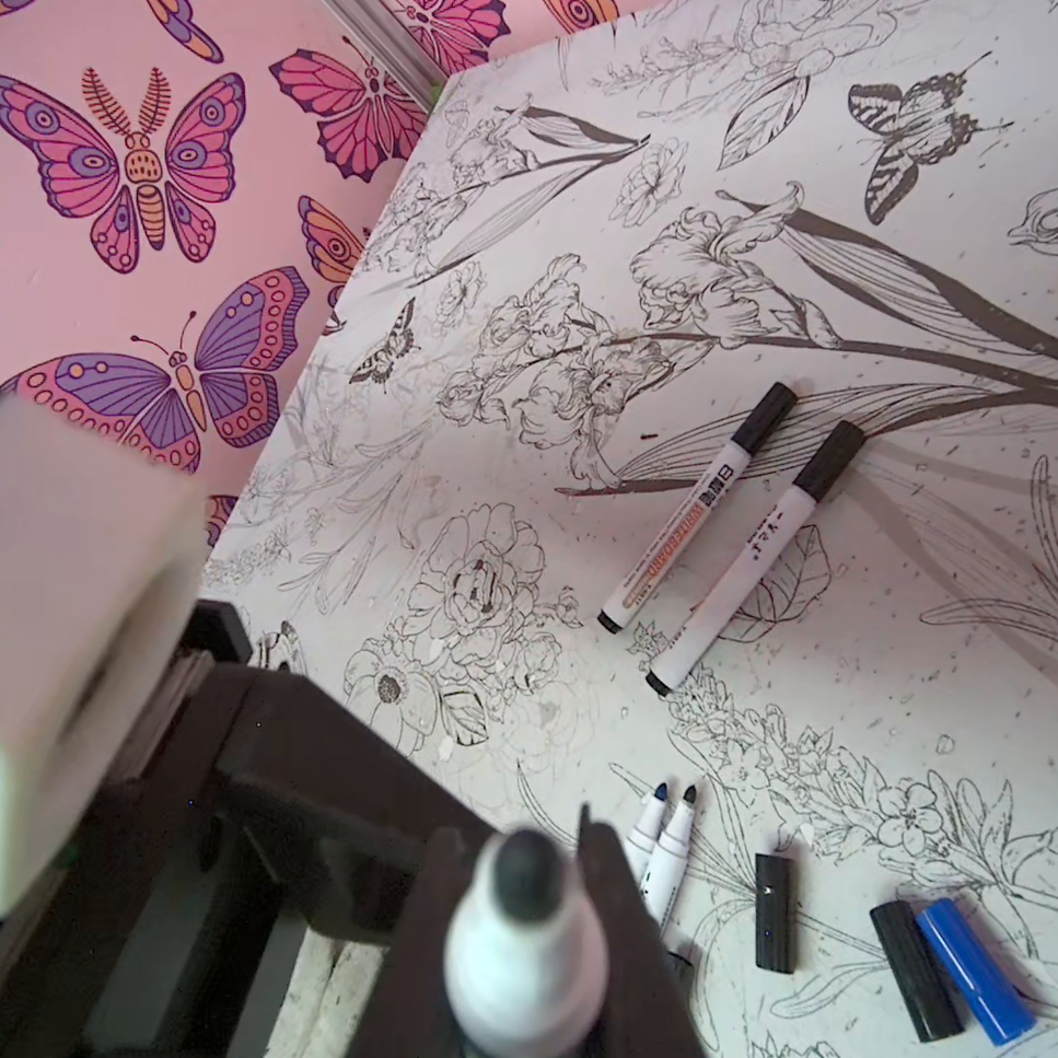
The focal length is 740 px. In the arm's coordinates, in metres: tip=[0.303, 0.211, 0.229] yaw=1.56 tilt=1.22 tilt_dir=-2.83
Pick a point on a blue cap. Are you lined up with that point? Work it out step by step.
Blue cap: at (991, 998)
Spot straight below the gripper: (522, 875)
Gap right in the picture ~ 0.006 m
Gap up in the picture ~ -0.005 m
Picture right, in the arm's axes = (cos(yaw), sin(yaw)) = (cos(1.56), sin(1.56)) = (0.011, 1.000)
Picture up, in the arm's axes = (-sin(yaw), cos(yaw)) = (-1.000, 0.011)
Move = gap right * picture right + gap up * picture up = 0.006 * (0.011, 1.000) + (-0.005) * (-1.000, 0.011) = (0.005, 0.006) m
Target = tip + move = (0.303, 0.211) + (0.005, 0.006) = (0.308, 0.217) m
Distance to move = sqrt(0.005**2 + 0.006**2) = 0.008 m
Lined up (within 0.02 m)? 0.008 < 0.02, so yes
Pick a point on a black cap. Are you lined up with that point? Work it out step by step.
Black cap: at (846, 437)
Spot straight below the gripper: (522, 875)
Gap right in the picture ~ 0.013 m
Gap up in the picture ~ 0.180 m
Picture right, in the arm's axes = (cos(yaw), sin(yaw)) = (cos(1.56), sin(1.56)) = (0.011, 1.000)
Picture up, in the arm's axes = (-sin(yaw), cos(yaw)) = (-1.000, 0.011)
Move = gap right * picture right + gap up * picture up = 0.013 * (0.011, 1.000) + 0.180 * (-1.000, 0.011) = (-0.180, 0.015) m
Target = tip + move = (0.303, 0.211) + (-0.180, 0.015) = (0.123, 0.226) m
Distance to move = sqrt((-0.180)**2 + 0.015**2) = 0.181 m
Lined up (within 0.02 m)? 0.181 >= 0.02, so no
